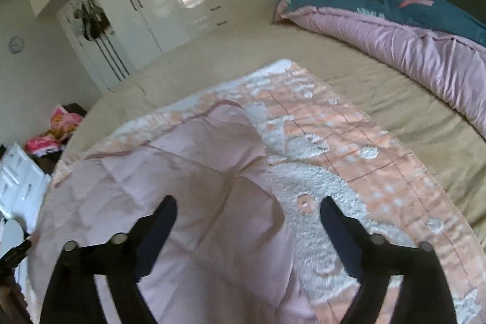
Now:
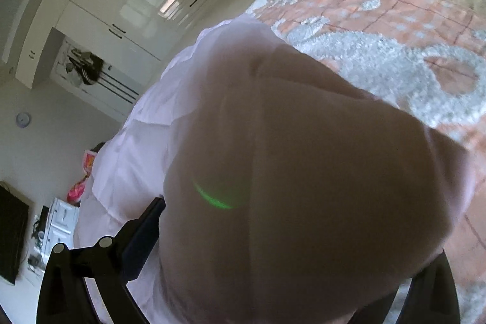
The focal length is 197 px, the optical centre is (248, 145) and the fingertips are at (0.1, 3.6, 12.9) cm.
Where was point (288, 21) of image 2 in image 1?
[296, 123]
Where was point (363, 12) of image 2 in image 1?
[358, 159]
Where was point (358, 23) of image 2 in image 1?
[348, 171]
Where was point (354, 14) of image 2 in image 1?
[350, 156]
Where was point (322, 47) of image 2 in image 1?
[310, 181]
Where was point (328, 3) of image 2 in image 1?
[337, 124]
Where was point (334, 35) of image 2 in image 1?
[325, 173]
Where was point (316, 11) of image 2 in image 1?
[323, 130]
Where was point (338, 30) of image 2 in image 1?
[330, 168]
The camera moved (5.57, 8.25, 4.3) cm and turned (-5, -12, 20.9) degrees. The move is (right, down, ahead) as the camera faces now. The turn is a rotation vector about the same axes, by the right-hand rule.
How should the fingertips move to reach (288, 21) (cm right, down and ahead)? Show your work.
In image 1: (296, 123)
Lens distortion: too large to triangulate
Depth by eye ≈ 24.1 cm
Right of the camera ≈ 5.8 cm
Down from the camera ≈ -18.2 cm
Offset = (right, down, depth) − fingertips = (5.8, -18.2, 24.1) − (0.1, 3.6, 12.9) = (5.7, -21.8, 11.2) cm
Would closing now pinch that exact spot? no
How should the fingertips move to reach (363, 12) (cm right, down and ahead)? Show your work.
In image 1: (358, 159)
Lens distortion: too large to triangulate
Depth by eye ≈ 14.7 cm
Right of the camera ≈ 12.3 cm
Down from the camera ≈ -14.3 cm
Offset = (right, down, depth) − fingertips = (12.3, -14.3, 14.7) − (0.1, 3.6, 12.9) = (12.2, -17.9, 1.8) cm
Would closing now pinch that exact spot? no
